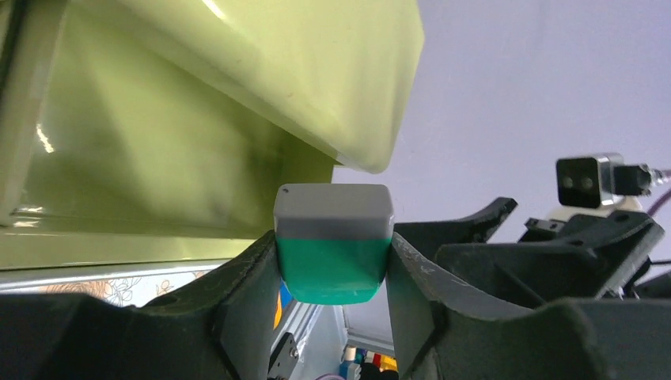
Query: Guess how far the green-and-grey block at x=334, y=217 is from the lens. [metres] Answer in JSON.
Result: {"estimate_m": 0.118}
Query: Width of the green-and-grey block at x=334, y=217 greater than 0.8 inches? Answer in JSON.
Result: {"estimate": true}
